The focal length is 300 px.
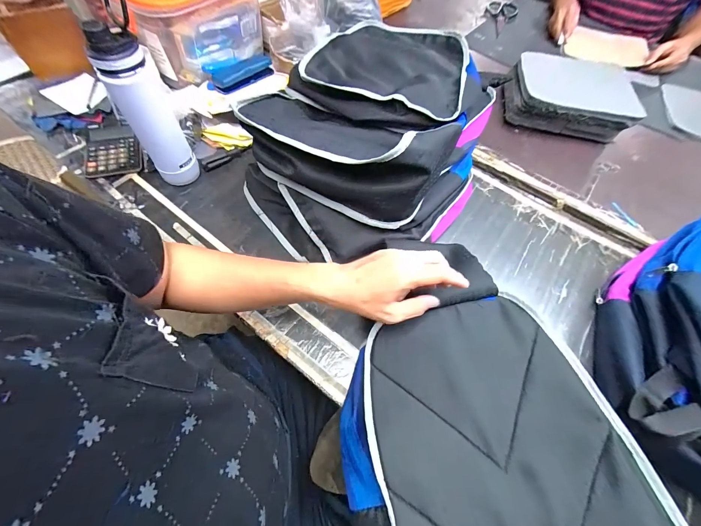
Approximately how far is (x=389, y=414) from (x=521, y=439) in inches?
6.55

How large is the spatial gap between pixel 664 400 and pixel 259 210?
0.693m

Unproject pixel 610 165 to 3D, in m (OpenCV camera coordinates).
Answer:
(0.612, -0.230, 0.696)

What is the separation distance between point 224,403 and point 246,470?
69 millimetres

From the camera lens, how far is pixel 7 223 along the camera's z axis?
19.2cm

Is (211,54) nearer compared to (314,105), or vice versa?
(314,105)

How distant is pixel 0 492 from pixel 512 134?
0.948 metres

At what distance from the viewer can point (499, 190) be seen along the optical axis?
669 millimetres

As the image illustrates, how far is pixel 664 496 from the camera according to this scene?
0.324m

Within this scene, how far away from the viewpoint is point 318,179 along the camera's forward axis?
1.503 ft

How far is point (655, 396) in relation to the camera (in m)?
0.392

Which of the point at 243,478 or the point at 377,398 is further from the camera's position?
the point at 377,398

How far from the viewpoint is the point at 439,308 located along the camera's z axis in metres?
0.432

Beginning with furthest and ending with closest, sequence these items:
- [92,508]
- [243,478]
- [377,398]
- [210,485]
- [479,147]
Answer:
[479,147]
[377,398]
[243,478]
[210,485]
[92,508]

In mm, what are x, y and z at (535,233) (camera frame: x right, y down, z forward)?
(390, -61, 622)

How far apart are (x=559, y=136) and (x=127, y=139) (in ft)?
3.346

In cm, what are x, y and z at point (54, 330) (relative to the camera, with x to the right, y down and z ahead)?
(-18.8, 4.3, 18.7)

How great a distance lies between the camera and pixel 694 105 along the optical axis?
32.87 inches

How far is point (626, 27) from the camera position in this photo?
1028 mm

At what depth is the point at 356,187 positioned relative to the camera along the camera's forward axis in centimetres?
45.2

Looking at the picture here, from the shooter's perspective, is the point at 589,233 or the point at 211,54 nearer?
the point at 589,233

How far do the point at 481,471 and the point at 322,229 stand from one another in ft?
1.337

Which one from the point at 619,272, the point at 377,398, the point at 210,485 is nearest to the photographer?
the point at 210,485
